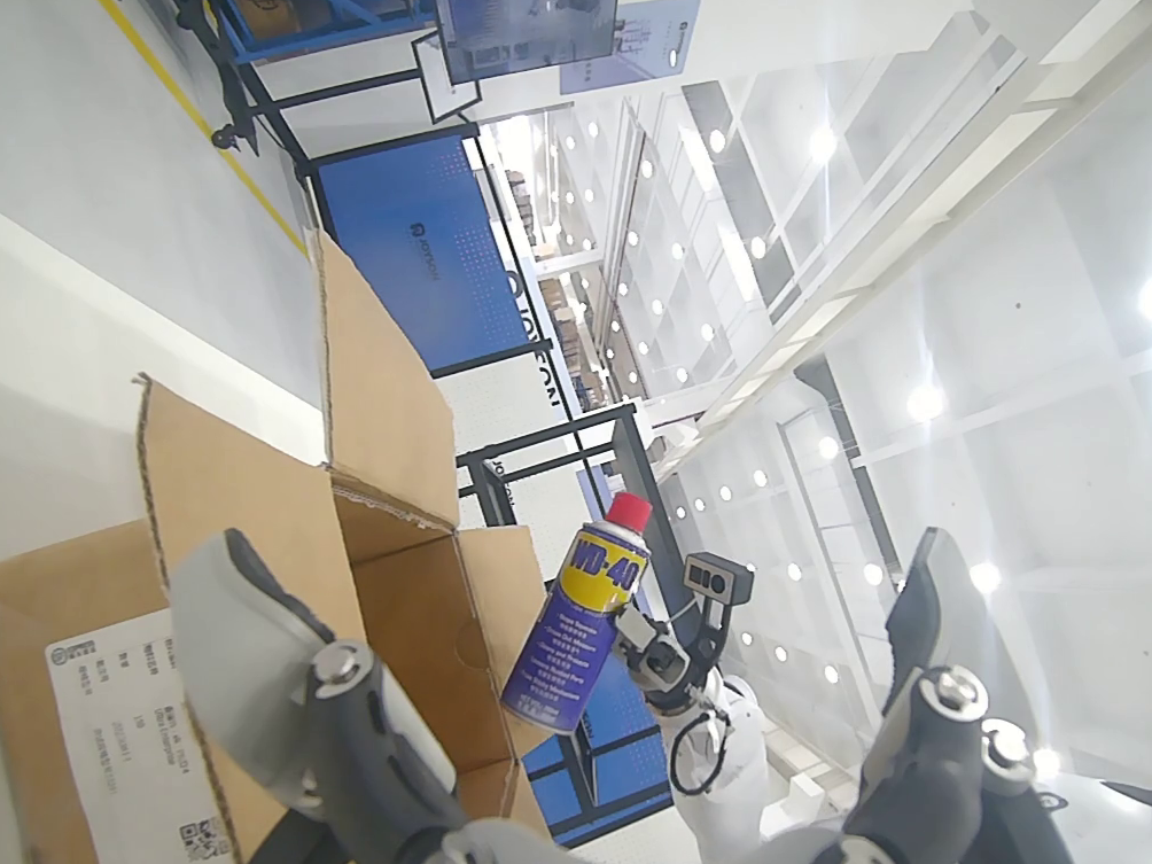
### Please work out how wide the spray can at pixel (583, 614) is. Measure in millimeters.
58

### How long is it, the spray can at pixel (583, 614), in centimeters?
20

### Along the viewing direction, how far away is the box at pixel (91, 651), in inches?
8

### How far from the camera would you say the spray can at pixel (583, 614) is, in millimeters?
433

